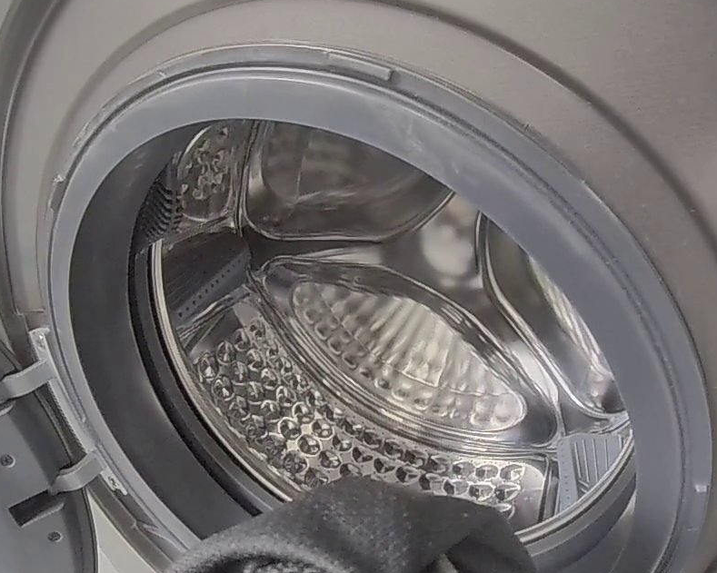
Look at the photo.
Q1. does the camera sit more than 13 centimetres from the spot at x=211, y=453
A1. Yes.

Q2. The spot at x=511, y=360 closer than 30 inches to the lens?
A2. Yes.

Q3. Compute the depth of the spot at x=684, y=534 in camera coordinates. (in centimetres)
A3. 12.7 centimetres.

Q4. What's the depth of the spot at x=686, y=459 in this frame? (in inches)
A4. 4.7 inches.

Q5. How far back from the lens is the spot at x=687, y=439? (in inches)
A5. 4.6 inches.

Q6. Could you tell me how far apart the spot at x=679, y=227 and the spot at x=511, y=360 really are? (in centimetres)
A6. 37.7 centimetres.

